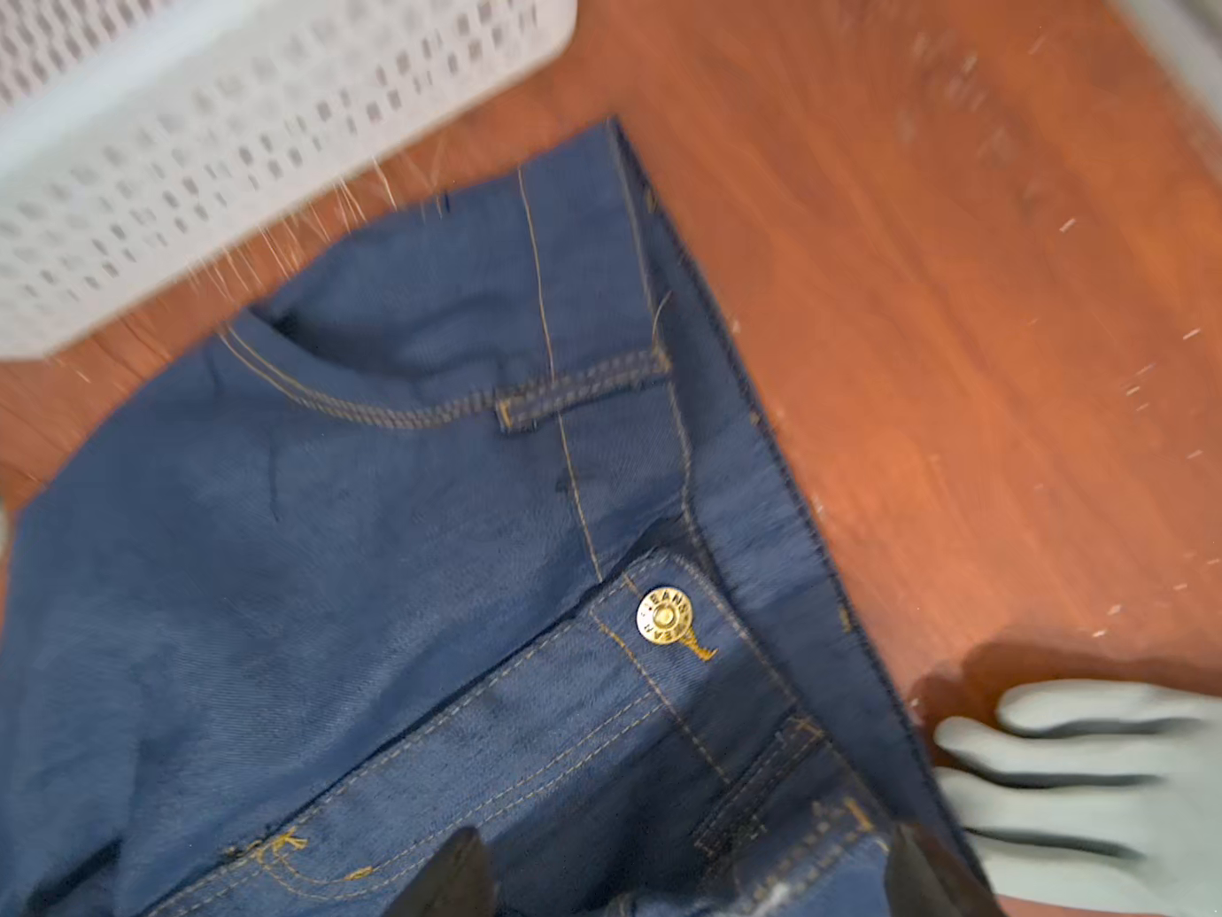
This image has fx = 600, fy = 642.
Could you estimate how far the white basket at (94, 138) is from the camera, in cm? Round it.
18cm.
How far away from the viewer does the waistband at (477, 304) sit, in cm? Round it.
24cm.
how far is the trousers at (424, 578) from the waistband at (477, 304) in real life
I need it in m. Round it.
0.11m.
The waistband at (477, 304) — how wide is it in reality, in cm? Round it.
9cm.
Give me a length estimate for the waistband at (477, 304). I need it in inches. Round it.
6in.
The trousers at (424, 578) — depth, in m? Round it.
0.21m.
